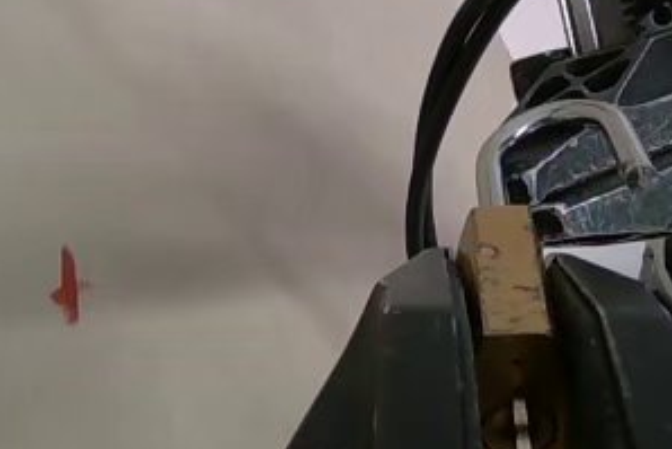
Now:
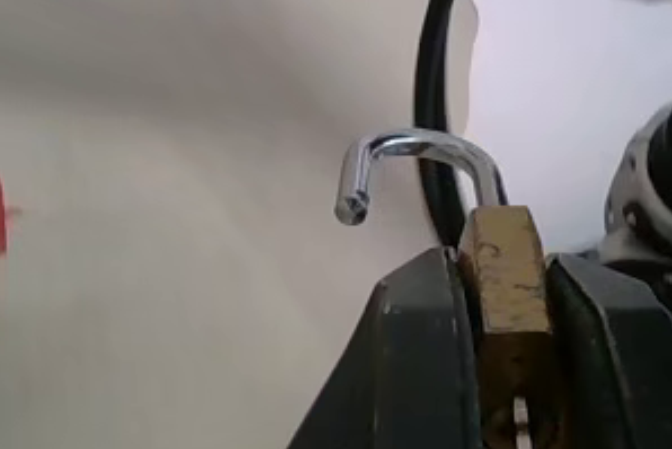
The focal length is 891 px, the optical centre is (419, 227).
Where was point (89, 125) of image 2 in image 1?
[149, 205]
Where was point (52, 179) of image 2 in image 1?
[118, 255]
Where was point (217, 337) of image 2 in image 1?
[259, 396]
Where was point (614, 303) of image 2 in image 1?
on the gripper
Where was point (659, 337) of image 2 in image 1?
on the gripper
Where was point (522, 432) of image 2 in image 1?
on the gripper
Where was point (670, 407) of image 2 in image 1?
on the gripper
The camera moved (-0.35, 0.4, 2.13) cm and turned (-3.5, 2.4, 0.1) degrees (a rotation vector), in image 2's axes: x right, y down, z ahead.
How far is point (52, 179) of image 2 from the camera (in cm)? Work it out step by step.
In image 1: (118, 255)
Lens distortion: small
With the camera's turn undone = (118, 255) rotated by (3.5, -2.4, -0.1) degrees = (76, 201)
Shift in x = 76 - 52 = 24 px
Pixels from centre = 76 - 419 = -343 px
Depth = (focal length * move right - pixels from centre * move ahead) / shift = (891 * (-0.35) - (-343) * 2.13) / 24 = (-311.85 - (-730.59)) / 24 = 418.74 / 24 = 17.4 cm
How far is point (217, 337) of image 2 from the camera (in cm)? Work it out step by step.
In image 1: (259, 396)
Lens distortion: small
With the camera's turn undone = (259, 396) rotated by (3.5, -2.4, -0.1) degrees = (222, 342)
Shift in x = 222 - 217 = 5 px, too small to triangulate
Estimated depth: about 21.5 cm
